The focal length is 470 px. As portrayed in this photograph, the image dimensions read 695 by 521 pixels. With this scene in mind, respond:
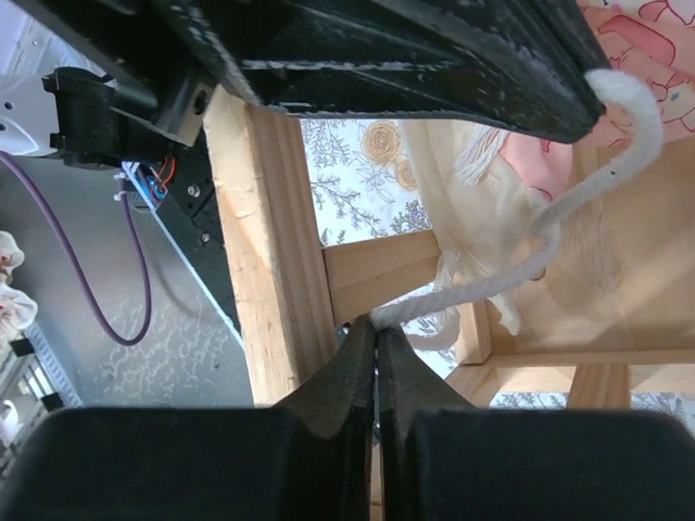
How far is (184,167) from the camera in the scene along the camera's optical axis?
1.825 feet

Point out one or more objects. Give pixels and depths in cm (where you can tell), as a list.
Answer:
- corner post (268, 239): 12.6 cm
- white cord (641, 100)

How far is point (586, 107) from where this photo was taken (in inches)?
3.87

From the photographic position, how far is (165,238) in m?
0.592

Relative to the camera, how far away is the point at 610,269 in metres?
0.259

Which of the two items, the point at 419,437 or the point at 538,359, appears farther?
the point at 538,359

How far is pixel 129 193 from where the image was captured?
618 mm

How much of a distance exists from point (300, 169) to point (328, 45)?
0.049m

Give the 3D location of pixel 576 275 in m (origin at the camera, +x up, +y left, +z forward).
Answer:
(-0.009, -0.135, 0.269)

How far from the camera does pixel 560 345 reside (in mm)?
277

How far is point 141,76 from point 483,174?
0.514 feet

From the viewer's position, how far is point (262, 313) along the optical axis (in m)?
0.130

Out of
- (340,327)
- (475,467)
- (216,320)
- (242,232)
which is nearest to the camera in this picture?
(475,467)

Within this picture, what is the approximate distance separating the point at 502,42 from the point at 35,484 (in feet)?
0.285

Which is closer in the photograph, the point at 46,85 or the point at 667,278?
the point at 667,278

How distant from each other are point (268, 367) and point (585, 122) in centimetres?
10.0

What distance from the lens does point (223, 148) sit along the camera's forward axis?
129 mm

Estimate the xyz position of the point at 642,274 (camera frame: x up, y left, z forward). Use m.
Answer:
(-0.008, -0.165, 0.251)
